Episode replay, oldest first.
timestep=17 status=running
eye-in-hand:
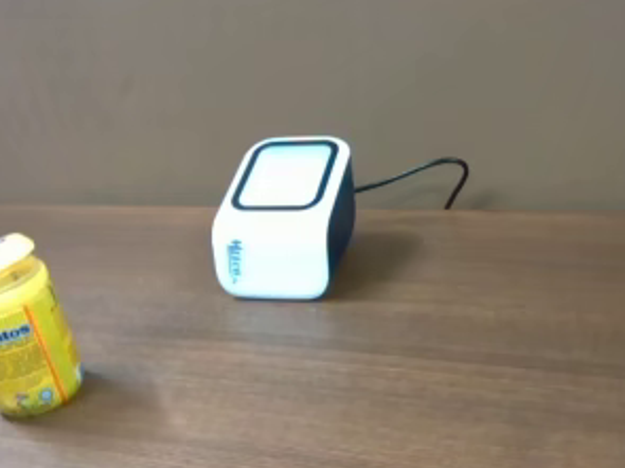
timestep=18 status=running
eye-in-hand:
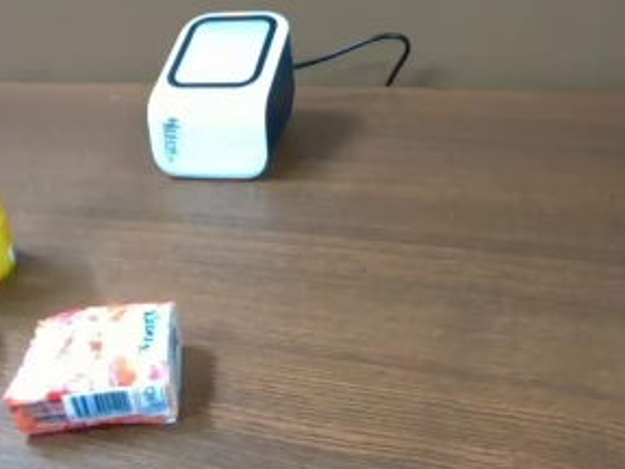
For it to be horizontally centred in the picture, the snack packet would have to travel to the right.
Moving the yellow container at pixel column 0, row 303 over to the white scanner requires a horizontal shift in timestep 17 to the right.
